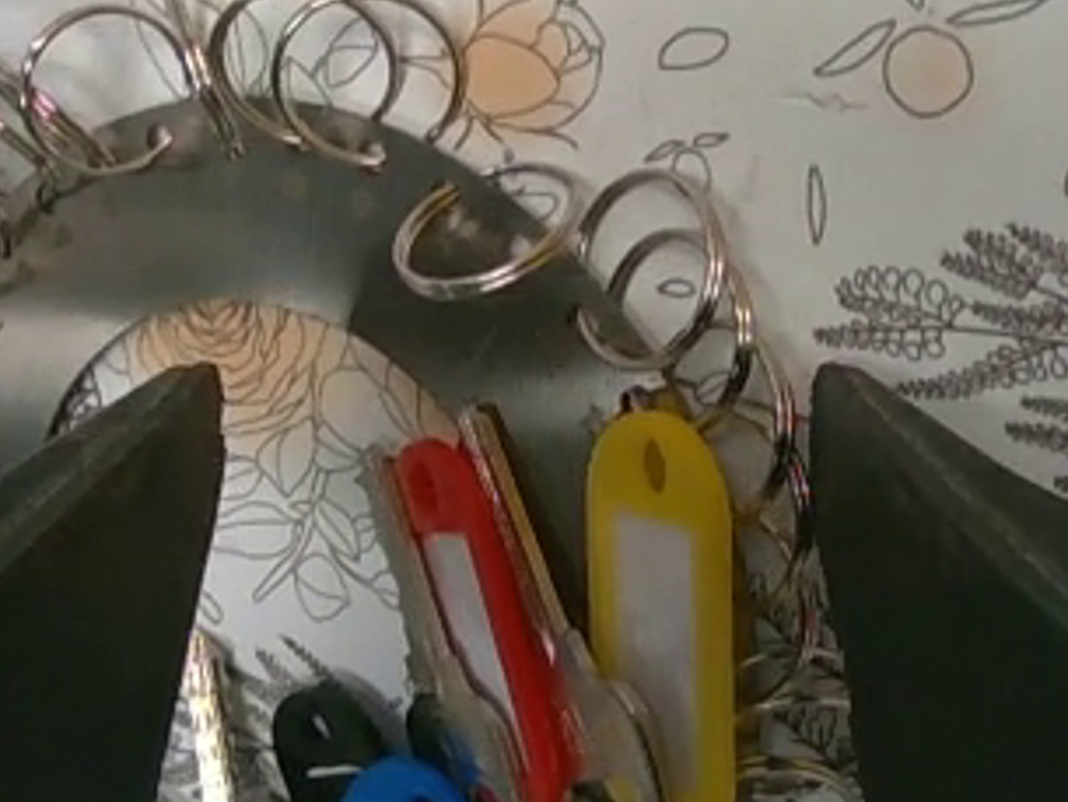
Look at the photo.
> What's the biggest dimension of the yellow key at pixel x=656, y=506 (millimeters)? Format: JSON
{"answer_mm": 40}
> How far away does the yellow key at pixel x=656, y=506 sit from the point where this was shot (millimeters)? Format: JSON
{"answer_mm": 152}
